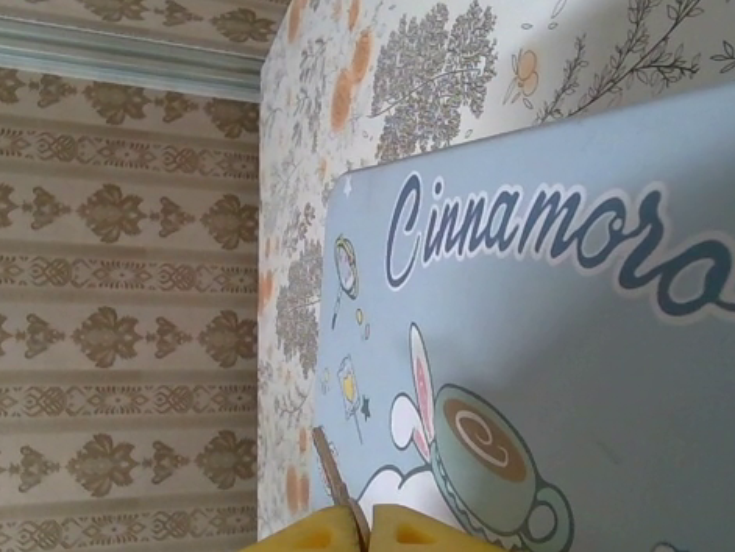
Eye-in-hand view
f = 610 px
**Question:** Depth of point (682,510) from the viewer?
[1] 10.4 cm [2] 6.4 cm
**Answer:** [2] 6.4 cm

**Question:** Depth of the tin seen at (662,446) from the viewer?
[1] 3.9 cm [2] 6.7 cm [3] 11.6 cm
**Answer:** [2] 6.7 cm

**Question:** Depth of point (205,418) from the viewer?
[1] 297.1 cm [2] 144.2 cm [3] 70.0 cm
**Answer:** [3] 70.0 cm

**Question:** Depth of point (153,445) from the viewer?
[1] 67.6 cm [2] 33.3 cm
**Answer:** [1] 67.6 cm

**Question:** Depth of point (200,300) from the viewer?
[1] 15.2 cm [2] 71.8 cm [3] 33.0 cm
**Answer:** [2] 71.8 cm

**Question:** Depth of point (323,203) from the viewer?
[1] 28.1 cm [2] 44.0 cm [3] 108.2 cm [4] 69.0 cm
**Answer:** [2] 44.0 cm

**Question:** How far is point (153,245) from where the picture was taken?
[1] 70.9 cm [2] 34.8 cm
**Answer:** [1] 70.9 cm

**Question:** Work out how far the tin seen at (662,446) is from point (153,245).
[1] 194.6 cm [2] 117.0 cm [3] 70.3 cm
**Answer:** [3] 70.3 cm

